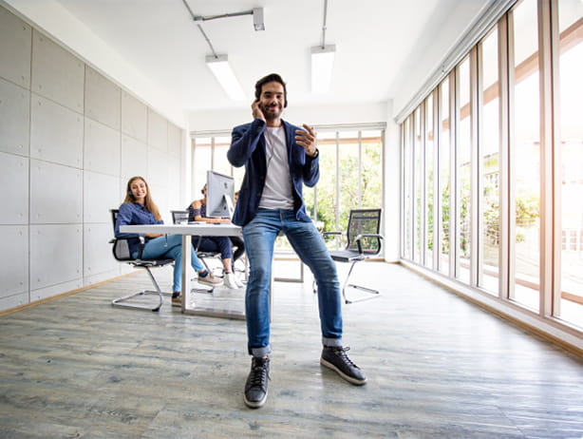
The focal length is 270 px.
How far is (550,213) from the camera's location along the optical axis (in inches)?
79.7

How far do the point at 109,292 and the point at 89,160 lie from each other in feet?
5.61

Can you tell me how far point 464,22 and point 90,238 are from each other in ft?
16.6

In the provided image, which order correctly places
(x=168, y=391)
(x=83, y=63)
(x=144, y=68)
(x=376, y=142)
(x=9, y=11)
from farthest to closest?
1. (x=376, y=142)
2. (x=144, y=68)
3. (x=83, y=63)
4. (x=9, y=11)
5. (x=168, y=391)

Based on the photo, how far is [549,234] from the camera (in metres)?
2.03

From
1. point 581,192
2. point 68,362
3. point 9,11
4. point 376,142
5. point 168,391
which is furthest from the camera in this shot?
point 376,142

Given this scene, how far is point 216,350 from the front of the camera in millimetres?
1788

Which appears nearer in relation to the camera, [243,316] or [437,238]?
[243,316]

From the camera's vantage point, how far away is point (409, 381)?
1.44m

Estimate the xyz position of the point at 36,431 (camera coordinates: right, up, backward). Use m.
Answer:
(-1.02, -0.85, -1.09)

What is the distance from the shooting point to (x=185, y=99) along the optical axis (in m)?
5.50

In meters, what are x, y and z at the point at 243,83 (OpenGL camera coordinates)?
(-0.85, 2.41, -4.81)

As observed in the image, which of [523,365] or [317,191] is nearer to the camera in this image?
[523,365]

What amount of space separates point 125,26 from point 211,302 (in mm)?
3541

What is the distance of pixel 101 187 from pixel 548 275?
489 cm

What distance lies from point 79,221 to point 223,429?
334cm

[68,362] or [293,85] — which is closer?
[68,362]

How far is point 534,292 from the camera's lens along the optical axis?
2320 mm

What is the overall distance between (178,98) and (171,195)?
196 centimetres

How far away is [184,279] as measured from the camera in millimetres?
2492

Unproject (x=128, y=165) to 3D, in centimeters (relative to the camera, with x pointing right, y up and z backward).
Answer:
(-254, 84, -423)

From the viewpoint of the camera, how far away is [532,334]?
2064 mm

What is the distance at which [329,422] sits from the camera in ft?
3.74
